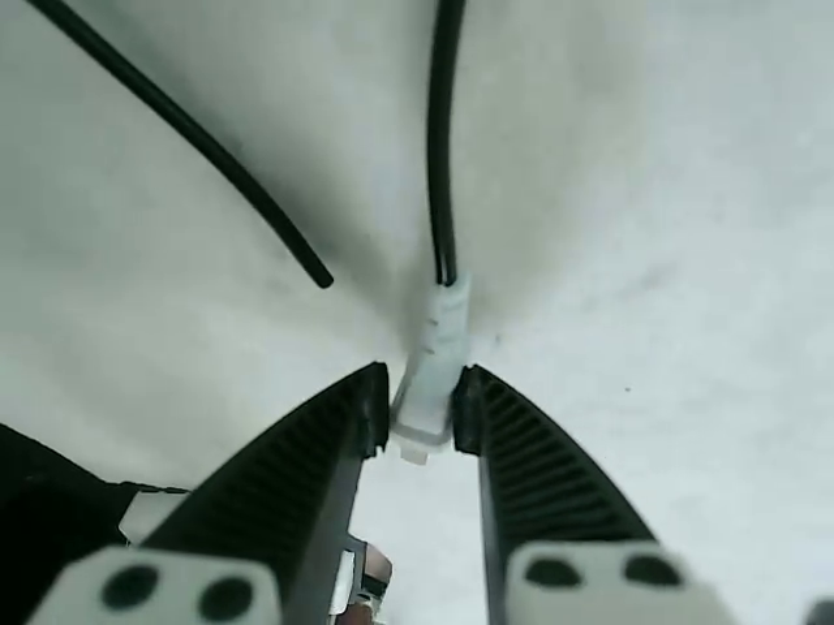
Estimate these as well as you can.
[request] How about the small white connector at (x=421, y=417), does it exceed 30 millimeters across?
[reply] no
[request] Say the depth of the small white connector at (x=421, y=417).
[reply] 4.9 inches
